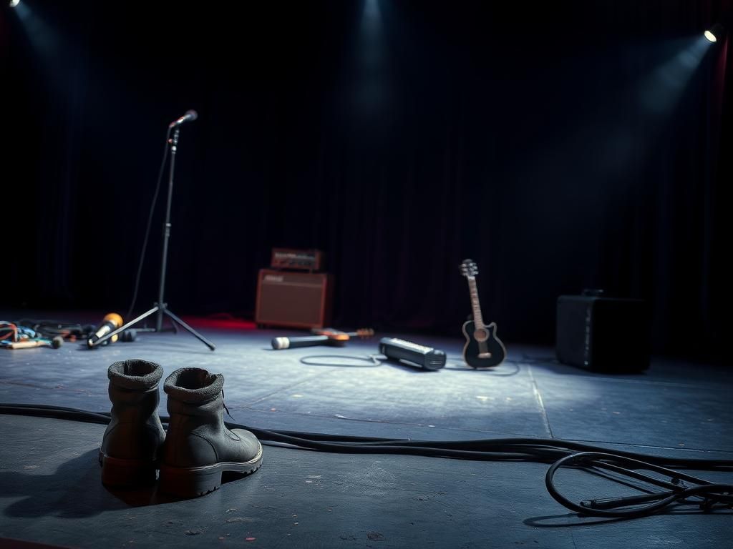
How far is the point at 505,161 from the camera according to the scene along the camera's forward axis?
5238mm

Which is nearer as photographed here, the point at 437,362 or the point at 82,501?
the point at 82,501

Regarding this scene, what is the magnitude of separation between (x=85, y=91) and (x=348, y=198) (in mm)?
2961

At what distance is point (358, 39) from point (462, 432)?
4.68 metres

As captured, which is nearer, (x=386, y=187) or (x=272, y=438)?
(x=272, y=438)

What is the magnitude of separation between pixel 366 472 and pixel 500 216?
13.4 ft

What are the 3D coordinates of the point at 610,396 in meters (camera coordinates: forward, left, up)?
(2.67, -1.10, -0.55)

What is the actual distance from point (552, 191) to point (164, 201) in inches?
148

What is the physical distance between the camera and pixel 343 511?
3.83 feet

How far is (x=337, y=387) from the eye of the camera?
2516mm

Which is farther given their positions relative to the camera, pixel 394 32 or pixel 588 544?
pixel 394 32

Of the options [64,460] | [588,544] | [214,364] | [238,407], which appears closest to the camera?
[588,544]

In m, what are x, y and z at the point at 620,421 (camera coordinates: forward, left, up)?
(2.13, -0.91, -0.53)

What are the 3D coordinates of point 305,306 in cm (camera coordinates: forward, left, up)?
(514, 53, -28)

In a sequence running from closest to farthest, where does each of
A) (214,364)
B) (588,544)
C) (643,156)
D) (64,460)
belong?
(588,544) → (64,460) → (214,364) → (643,156)

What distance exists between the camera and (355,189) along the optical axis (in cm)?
558

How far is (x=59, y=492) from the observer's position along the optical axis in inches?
46.7

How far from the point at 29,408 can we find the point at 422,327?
3.88m

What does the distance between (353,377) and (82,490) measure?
170cm

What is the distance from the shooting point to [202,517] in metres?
1.10

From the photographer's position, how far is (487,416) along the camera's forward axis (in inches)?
82.5

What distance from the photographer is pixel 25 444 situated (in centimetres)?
148

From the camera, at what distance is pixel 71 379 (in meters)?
2.40
